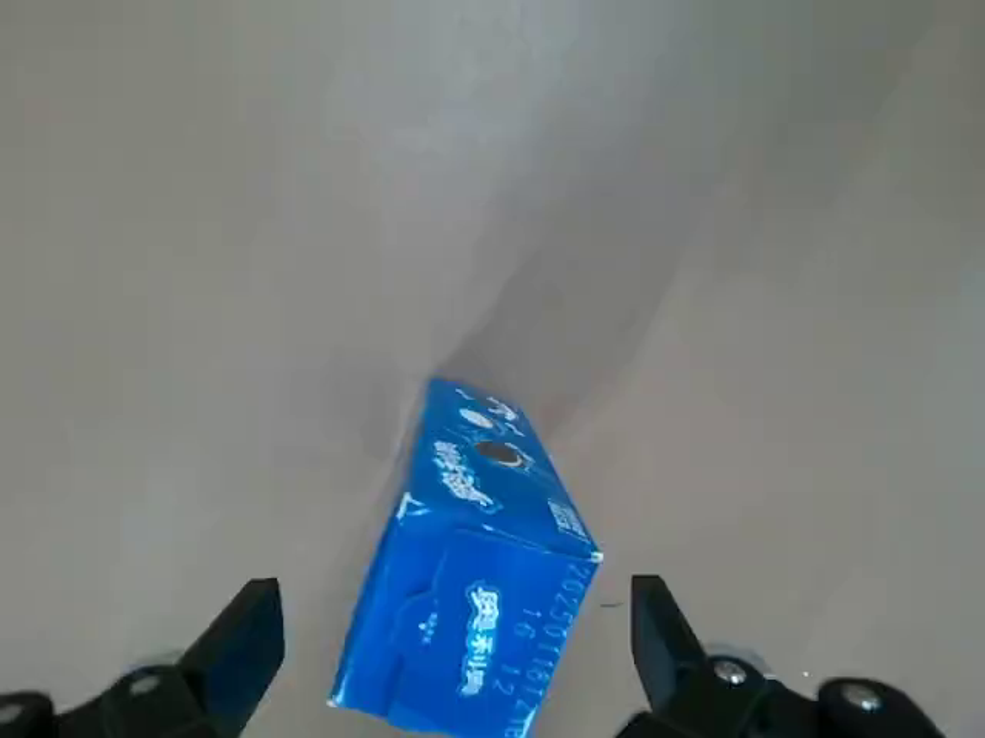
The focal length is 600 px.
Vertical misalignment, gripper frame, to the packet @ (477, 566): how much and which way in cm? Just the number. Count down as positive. -0.8
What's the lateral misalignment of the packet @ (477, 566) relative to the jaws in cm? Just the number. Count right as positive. 0.4
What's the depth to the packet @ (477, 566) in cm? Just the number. 14.5
